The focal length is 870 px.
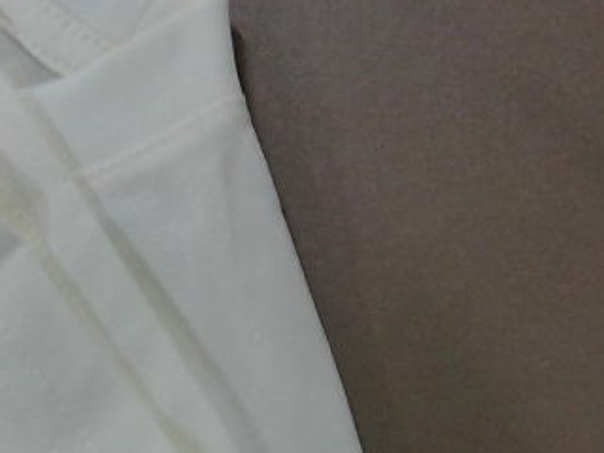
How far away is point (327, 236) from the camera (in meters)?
0.17

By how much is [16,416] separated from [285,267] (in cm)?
6.0

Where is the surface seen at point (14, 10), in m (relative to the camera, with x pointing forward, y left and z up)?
(0.182, 0.059, 0.044)

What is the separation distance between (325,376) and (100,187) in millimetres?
57

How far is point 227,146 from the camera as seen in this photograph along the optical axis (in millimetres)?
166

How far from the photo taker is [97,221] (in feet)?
0.56

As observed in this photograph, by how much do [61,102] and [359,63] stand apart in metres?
0.06

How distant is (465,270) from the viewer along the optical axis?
0.541ft

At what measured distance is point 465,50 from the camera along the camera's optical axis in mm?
174

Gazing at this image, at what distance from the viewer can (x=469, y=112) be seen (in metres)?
0.17

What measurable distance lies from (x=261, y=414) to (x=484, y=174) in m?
0.06

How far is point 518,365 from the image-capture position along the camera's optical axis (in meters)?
0.16

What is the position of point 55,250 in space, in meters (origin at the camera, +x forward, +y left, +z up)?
(0.172, 0.048, -0.005)

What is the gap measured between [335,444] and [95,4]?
0.10 m

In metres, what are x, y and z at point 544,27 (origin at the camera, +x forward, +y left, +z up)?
(0.173, -0.048, 0.039)

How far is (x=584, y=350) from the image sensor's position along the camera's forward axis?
0.16m

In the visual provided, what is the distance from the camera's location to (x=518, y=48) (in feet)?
0.57

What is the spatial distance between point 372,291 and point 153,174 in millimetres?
48
